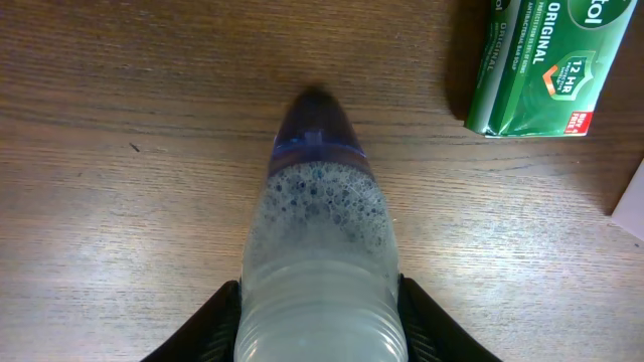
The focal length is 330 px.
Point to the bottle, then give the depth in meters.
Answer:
[320, 202], 0.086 meters

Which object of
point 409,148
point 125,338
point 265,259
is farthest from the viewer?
point 125,338

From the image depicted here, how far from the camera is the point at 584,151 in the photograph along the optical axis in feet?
0.623

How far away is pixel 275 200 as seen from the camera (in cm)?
8.9

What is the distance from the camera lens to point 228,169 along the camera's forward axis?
0.615ft

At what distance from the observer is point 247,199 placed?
196mm

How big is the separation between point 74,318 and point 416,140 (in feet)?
0.865

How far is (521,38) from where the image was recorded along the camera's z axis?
13.6 centimetres

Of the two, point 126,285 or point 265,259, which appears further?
point 126,285

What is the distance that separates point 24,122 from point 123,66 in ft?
0.213

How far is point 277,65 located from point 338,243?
0.377 feet

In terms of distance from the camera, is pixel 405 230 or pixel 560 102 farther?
pixel 405 230

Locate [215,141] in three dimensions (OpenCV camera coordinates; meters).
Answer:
(-0.059, -0.022, 0.180)

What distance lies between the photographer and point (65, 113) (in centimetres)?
17.1

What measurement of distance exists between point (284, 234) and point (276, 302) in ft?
0.056

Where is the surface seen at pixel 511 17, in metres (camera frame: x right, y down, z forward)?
(0.080, -0.070, 0.137)

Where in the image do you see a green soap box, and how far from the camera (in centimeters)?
[543,64], 14.1 centimeters

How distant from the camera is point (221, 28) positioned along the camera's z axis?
0.157 meters

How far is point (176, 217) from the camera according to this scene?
0.653ft
